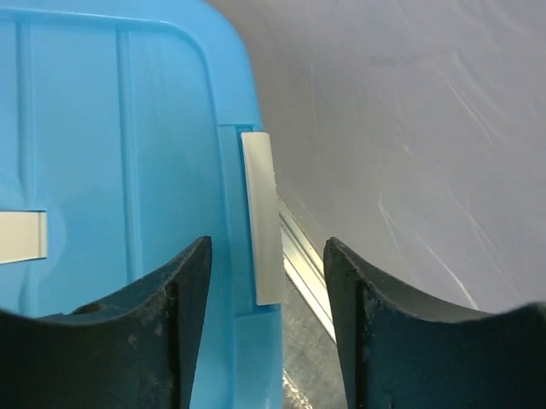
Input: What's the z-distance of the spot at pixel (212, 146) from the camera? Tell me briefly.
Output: 16 centimetres from the camera.
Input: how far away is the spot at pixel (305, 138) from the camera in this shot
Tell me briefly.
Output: Roughly 26 centimetres from the viewpoint.
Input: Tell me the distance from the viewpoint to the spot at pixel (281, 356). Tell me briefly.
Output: Roughly 15 centimetres.
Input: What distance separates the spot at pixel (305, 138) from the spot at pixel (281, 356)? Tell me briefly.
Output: approx 16 centimetres
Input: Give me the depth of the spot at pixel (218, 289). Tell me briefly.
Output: Its depth is about 15 centimetres.
